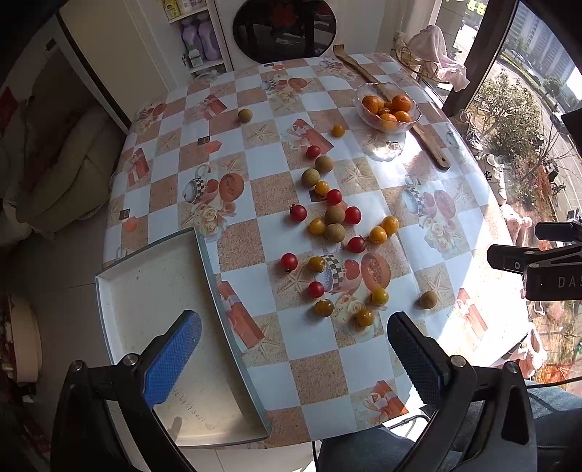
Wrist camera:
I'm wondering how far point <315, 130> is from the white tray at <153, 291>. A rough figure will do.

It comes to 0.37 meters.

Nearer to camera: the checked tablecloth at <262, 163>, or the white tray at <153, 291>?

The white tray is in front.

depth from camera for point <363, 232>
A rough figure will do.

About 0.29 meters from the camera.

